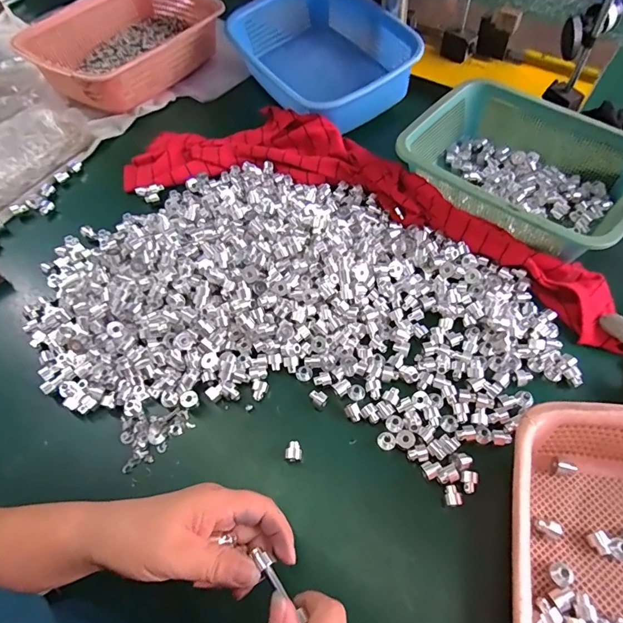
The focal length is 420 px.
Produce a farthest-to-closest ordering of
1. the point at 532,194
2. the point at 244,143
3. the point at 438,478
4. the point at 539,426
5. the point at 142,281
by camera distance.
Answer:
the point at 244,143
the point at 532,194
the point at 142,281
the point at 438,478
the point at 539,426

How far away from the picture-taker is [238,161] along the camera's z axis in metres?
0.60

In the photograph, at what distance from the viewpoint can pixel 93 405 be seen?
1.367ft

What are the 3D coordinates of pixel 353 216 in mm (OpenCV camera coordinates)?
(53, -115, 523)

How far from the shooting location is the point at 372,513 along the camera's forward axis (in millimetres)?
361

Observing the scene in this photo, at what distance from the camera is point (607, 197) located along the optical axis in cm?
51.6

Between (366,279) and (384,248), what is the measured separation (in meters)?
0.05

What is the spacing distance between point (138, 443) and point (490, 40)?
75.7 cm

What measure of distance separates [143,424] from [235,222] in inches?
9.59

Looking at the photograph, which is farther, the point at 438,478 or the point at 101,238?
the point at 101,238

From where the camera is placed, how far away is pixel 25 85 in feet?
2.31

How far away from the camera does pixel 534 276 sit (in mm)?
457

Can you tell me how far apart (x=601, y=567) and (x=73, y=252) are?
0.63 meters

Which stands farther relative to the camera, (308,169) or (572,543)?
(308,169)

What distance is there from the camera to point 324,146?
588 mm

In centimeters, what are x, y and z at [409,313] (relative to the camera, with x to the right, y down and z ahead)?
(10.9, 0.3, 45.8)

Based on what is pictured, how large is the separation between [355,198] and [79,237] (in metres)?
0.35

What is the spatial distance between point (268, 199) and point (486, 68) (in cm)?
44.0

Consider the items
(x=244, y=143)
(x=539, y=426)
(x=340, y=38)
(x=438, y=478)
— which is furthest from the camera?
(x=340, y=38)

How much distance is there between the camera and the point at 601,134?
0.52 m

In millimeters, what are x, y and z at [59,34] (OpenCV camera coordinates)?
(-395, -433, 710)

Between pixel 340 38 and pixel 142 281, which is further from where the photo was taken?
pixel 340 38

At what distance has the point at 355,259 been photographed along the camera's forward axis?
0.48m
